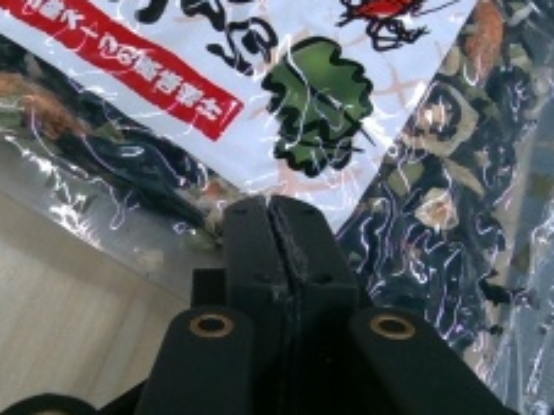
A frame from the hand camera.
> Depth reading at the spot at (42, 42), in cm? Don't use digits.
twelve centimetres
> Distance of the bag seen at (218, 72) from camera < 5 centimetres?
no
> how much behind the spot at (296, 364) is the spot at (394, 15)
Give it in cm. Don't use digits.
six centimetres
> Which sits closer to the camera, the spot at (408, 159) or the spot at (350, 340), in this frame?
the spot at (350, 340)
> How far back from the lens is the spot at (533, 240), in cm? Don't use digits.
fourteen centimetres
